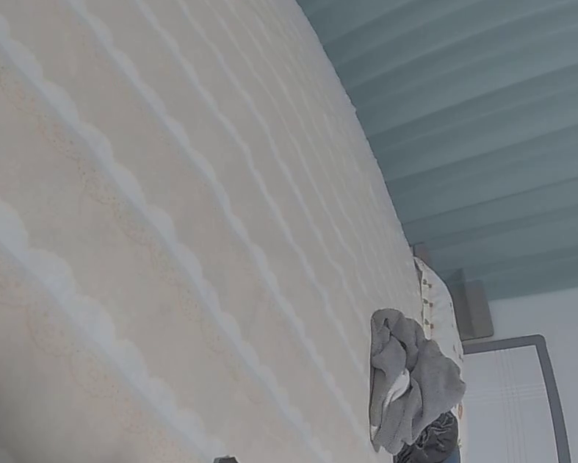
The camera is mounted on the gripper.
**Out of the point at 136,433 and the point at 344,324, which one is the farther away?
Options: the point at 344,324 | the point at 136,433**
the point at 344,324

**Guess how far the point at 234,14 is from the lens.
Options: 48.2 cm | 74.0 cm**
48.2 cm

**Camera-to-point at 363,183 range?
Options: 57.7 cm | 89.6 cm**
89.6 cm

**Say the depth of the point at 377,320.
Options: 61.9 cm | 198.6 cm | 110.9 cm | 34.6 cm**
61.9 cm

